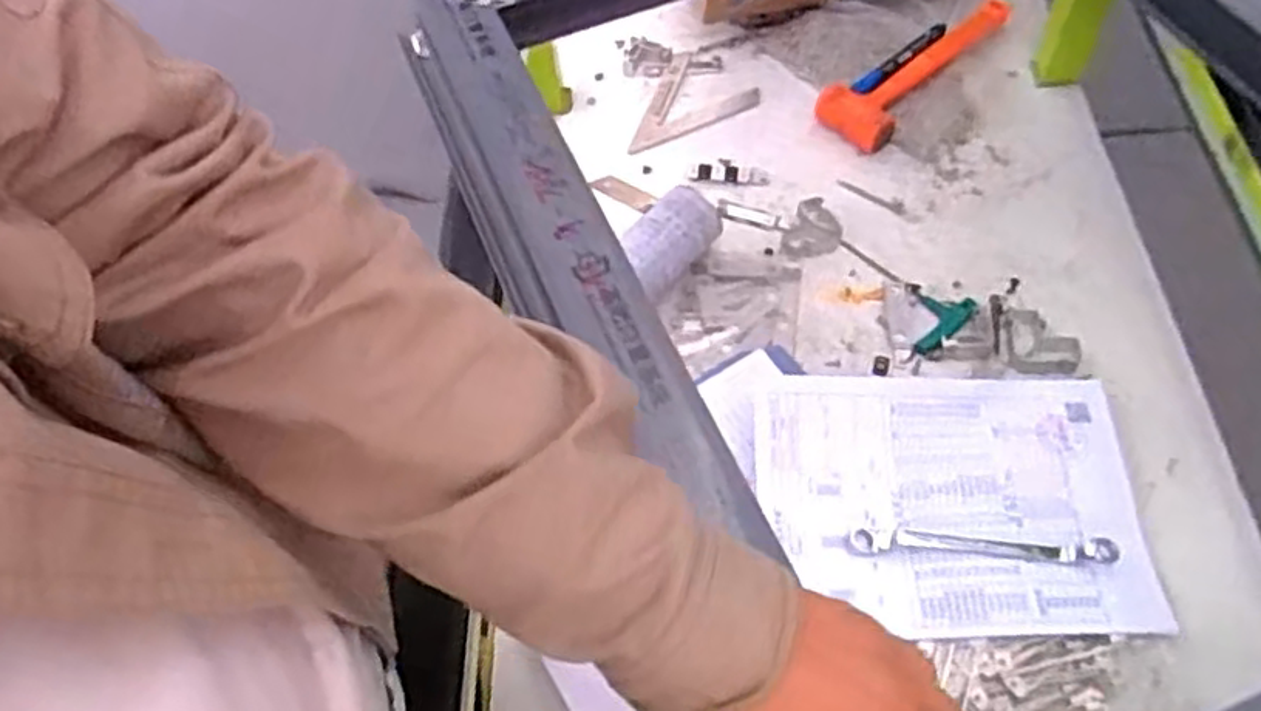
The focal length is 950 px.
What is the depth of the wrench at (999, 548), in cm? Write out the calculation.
Edge pixels: (845, 539), (1119, 551)
Actual span across the line of sight ≈ 20.8 cm
Span in pixels = √((1119 − 845)² + (551 − 539)²) = 274 px
Depth = focal length × actual span / span in pixels = 950 × 20.8 / 274 = 72.1 cm
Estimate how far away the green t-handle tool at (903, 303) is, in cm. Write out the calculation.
Edge pixels: (842, 245), (979, 308)
Actual span across the line of sight ≈ 14.1 cm
Span in pixels = √((979 − 842)² + (308 − 245)²) = 151 px
Depth = focal length × actual span / span in pixels = 950 × 14.1 / 151 = 88.7 cm
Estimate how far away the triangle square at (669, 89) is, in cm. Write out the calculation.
Edge pixels: (627, 149), (760, 95)
Actual span across the line of sight ≈ 16.0 cm
Span in pixels = √((760 − 627)² + (149 − 95)²) = 144 px
Depth = focal length × actual span / span in pixels = 950 × 16.0 / 144 = 105.6 cm
